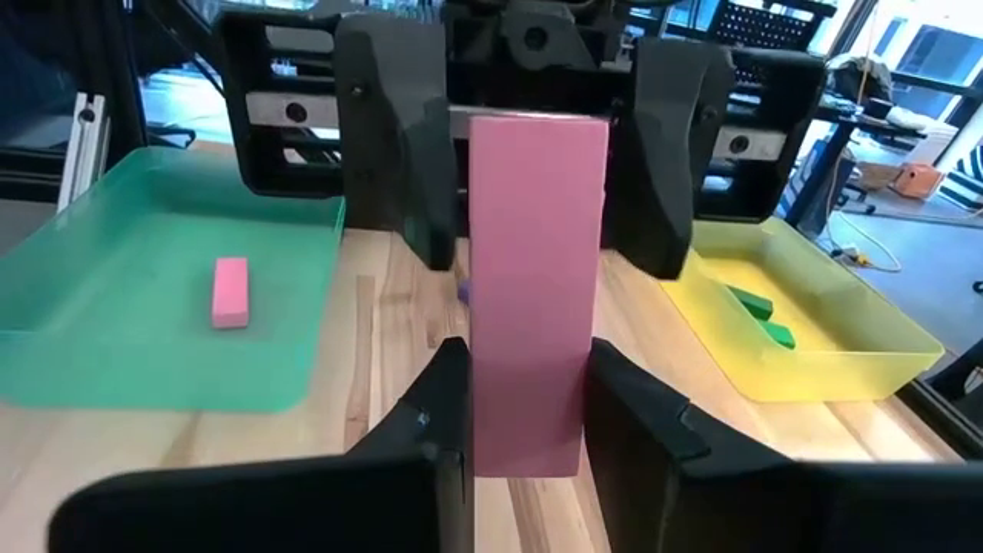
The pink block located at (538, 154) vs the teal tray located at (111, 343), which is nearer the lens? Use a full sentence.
Measured from the camera, the closer of the pink block located at (538, 154) and the teal tray located at (111, 343) is the pink block.
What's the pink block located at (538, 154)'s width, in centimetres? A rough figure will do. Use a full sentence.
A grasp on the pink block located at (538, 154) requires a jaw opening of about 2 centimetres.
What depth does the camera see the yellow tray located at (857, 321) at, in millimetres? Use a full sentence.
Relative to the camera, the yellow tray located at (857, 321) sits at a depth of 518 millimetres.
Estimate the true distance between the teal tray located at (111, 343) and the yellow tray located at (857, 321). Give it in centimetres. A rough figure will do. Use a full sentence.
The direct distance between the teal tray located at (111, 343) and the yellow tray located at (857, 321) works out to 63 centimetres.
